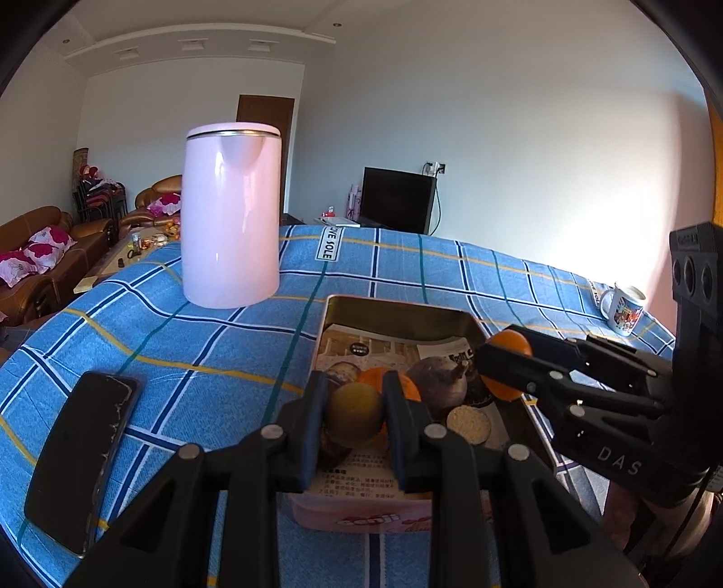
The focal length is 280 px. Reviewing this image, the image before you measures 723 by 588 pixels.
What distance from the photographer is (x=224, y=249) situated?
282 mm

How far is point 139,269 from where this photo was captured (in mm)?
294

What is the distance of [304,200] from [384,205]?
6.870 feet

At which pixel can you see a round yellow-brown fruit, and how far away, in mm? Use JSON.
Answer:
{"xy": [355, 414], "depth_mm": 100}

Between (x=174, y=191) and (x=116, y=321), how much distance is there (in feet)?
11.70

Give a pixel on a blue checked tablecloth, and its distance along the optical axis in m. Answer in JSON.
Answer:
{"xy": [181, 344], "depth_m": 0.233}

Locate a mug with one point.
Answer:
[626,308]

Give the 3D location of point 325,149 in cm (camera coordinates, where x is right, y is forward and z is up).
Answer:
(-34.0, 293.9, 193.1)

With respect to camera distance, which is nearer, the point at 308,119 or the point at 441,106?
the point at 441,106

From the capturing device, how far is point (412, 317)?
27.8 cm

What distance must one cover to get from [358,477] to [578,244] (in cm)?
142.0

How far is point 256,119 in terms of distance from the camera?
3274 mm

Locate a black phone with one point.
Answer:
(79, 457)

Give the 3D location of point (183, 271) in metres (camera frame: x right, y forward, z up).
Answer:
(-0.213, 0.297, 0.048)

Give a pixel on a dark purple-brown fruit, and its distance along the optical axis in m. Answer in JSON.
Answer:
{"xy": [436, 387], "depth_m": 0.176}

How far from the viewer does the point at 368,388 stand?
0.356 ft

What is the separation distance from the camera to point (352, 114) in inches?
91.98

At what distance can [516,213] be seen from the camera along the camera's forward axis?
4.082ft

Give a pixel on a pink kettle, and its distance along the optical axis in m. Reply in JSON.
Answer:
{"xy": [231, 215], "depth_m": 0.268}

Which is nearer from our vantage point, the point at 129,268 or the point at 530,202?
the point at 129,268

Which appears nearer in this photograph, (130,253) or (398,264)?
(398,264)

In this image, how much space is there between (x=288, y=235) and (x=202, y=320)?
243mm

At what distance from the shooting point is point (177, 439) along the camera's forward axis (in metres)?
0.14
